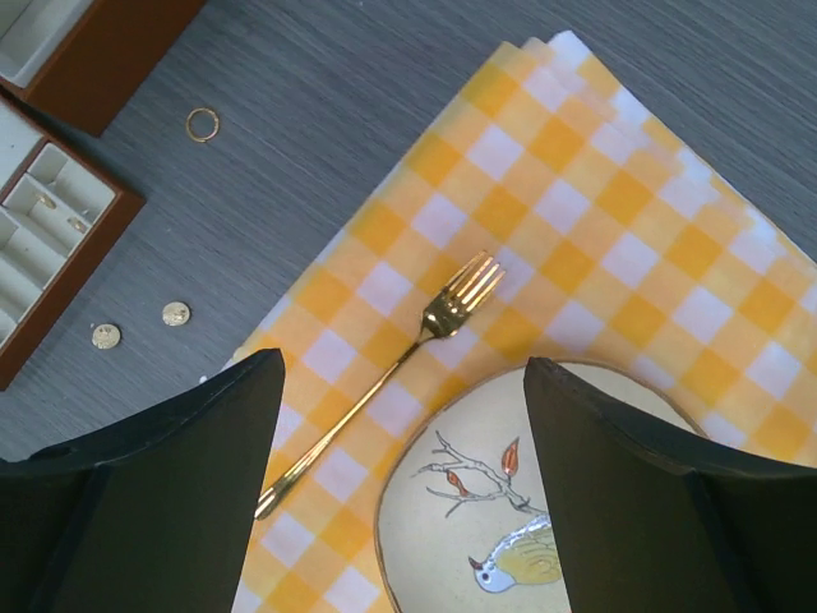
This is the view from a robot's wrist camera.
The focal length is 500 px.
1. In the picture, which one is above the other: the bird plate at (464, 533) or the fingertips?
In the picture, the fingertips are above the bird plate at (464, 533).
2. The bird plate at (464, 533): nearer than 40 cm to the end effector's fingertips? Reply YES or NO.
YES.
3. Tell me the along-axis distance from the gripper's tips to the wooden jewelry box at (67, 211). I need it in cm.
I'd say 15.6 cm.
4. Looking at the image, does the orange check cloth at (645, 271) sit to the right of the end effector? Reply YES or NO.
YES.
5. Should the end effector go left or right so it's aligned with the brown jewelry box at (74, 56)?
The brown jewelry box at (74, 56)? left.
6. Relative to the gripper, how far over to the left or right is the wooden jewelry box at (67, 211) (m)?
It comes to 0.208 m to the left.
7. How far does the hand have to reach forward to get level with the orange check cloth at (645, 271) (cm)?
12.0 cm more.
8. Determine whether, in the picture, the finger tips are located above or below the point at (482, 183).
The finger tips appear below the point at (482, 183) in the picture.
